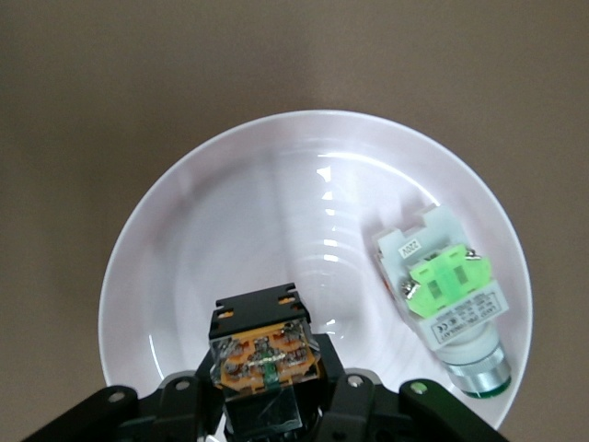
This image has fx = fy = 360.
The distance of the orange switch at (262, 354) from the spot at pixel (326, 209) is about 70 mm.
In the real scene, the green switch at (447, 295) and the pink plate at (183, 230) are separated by 113 mm, point to point.
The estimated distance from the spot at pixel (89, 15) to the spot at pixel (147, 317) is 130 mm.
